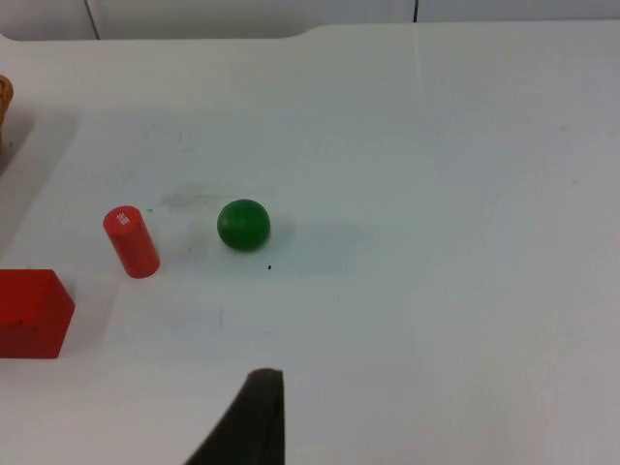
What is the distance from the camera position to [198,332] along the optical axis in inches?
17.71

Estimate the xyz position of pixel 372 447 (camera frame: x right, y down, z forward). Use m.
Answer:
(0.041, 0.130, 0.389)

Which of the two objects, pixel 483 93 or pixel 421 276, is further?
pixel 483 93

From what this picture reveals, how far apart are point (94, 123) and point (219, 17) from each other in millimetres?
223

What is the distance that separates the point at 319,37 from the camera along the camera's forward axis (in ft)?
2.323

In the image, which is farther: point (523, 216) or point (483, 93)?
point (483, 93)

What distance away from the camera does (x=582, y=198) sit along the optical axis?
0.524 m

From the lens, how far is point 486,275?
1.556 ft

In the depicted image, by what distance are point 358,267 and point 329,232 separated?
0.149 feet

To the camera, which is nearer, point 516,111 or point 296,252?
point 296,252

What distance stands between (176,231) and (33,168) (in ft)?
0.568

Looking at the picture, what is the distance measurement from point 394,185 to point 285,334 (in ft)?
0.608

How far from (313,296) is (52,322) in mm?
193

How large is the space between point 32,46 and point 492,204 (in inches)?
22.32

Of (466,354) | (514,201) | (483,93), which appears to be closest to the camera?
(466,354)

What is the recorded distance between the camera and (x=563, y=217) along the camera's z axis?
510 mm

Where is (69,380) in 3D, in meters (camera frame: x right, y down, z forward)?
(-0.173, 0.094, 0.429)

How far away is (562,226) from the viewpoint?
1.654 ft

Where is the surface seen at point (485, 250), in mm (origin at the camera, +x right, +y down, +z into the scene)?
(146, 1, 490)

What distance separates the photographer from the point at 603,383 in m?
0.412

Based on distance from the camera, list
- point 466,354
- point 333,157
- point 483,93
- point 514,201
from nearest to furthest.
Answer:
1. point 466,354
2. point 514,201
3. point 333,157
4. point 483,93

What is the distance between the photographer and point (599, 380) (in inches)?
16.25

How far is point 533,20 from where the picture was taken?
71.9cm
